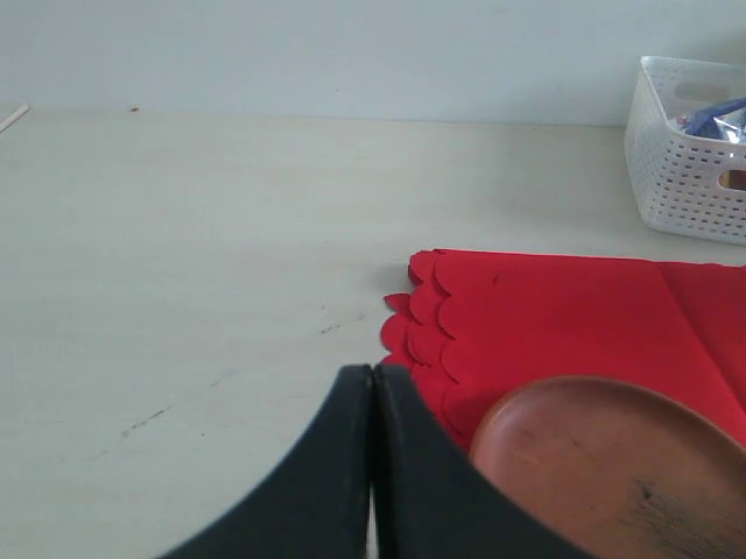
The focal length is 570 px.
up-down alignment to the plate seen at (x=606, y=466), tool frame: down: 12.7cm
the plate L-R distance from jaws: right: 11.5cm
the white perforated basket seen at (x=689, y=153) lateral displacement from the fingertips: right: 23.6cm
the plate depth along approach from fingertips: 13.0cm
